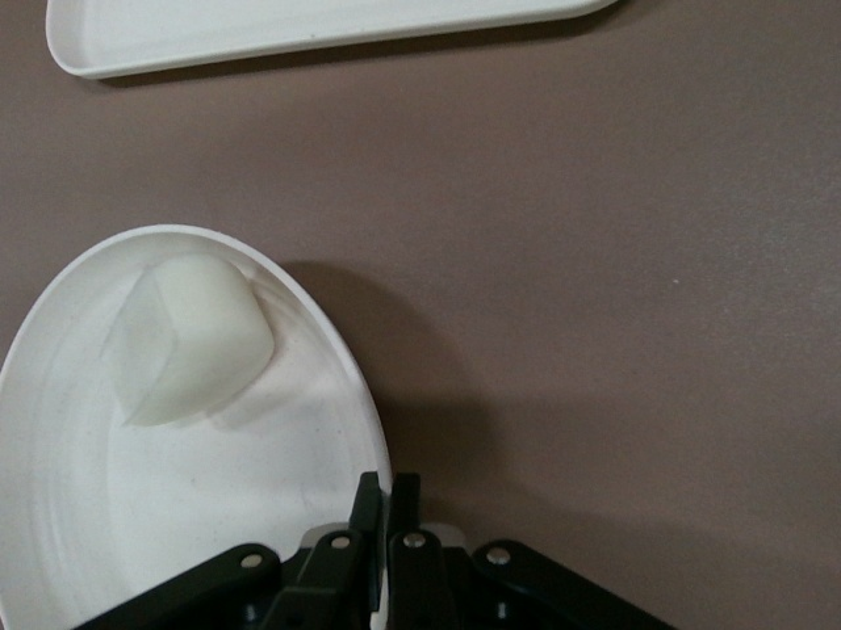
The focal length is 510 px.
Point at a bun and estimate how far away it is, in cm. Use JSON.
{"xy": [191, 340], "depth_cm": 18.4}
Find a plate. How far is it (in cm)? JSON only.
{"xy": [199, 525], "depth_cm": 21.9}
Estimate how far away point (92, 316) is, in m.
0.216
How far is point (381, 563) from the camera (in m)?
0.134
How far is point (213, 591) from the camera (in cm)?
9.9
